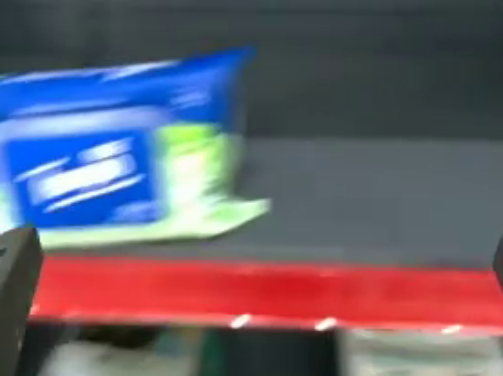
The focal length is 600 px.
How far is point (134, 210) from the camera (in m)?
0.370
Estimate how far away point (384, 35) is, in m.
0.572
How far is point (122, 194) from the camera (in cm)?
36.6
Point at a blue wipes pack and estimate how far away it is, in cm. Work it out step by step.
Location: (84, 145)
Edges: (69, 71), (84, 244)
Size in the image = √((84 − 69)² + (244 − 71)²) = 174 px
True size ≈ 10.6 cm
Depth = focal length × true size / size in the image = 600 × 10.6 / 174 = 36.6 cm
